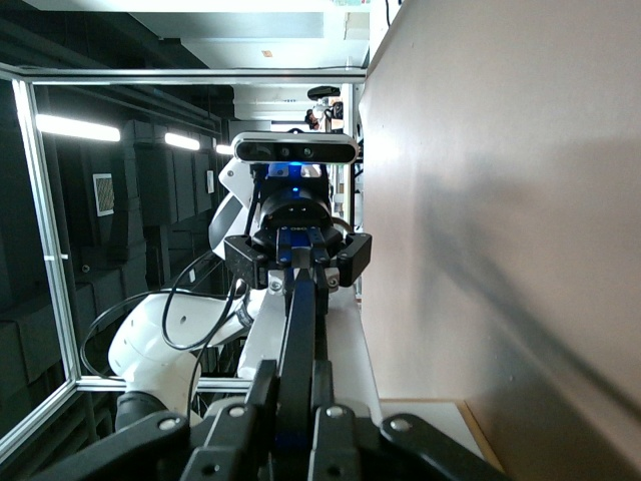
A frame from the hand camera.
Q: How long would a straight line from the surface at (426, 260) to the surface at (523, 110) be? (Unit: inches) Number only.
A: 11.8
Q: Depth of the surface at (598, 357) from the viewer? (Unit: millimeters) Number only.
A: 206
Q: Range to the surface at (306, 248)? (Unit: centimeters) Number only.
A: 26.9
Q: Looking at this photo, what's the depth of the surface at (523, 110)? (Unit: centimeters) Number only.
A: 28.5
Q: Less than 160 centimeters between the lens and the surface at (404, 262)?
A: Yes.
